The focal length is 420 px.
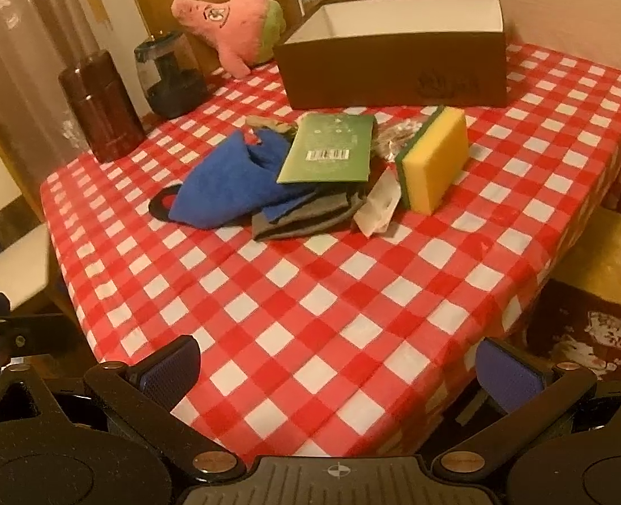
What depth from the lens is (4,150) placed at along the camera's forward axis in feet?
3.822

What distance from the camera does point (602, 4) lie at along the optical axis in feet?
1.584

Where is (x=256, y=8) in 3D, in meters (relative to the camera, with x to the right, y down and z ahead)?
(-0.118, -0.496, 0.756)

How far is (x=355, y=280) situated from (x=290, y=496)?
1.141 ft

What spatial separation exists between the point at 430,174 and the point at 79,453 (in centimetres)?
39.4

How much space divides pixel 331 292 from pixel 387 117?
31.2cm

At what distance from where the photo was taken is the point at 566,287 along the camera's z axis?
1.809 ft

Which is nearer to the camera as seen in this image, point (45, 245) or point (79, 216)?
point (79, 216)

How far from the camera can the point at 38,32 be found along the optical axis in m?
1.156

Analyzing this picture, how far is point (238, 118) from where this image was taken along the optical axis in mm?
696

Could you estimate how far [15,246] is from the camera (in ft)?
4.310

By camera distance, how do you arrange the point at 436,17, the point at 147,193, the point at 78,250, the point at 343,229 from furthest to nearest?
the point at 436,17 → the point at 147,193 → the point at 78,250 → the point at 343,229

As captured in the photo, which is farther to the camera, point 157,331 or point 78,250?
point 78,250

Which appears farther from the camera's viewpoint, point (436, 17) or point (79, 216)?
point (436, 17)

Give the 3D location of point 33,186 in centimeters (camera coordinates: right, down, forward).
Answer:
(-106.3, -23.9, 135.1)

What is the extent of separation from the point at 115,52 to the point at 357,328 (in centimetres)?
118.9

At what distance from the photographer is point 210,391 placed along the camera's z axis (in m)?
0.349

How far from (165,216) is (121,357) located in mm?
214

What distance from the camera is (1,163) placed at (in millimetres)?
1163

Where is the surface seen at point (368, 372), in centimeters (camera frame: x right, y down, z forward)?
(4.5, 9.6, 32.5)

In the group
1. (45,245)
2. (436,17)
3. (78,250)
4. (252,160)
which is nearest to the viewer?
(252,160)

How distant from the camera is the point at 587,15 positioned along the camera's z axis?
20.45 inches

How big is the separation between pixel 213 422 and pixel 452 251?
26.6 centimetres
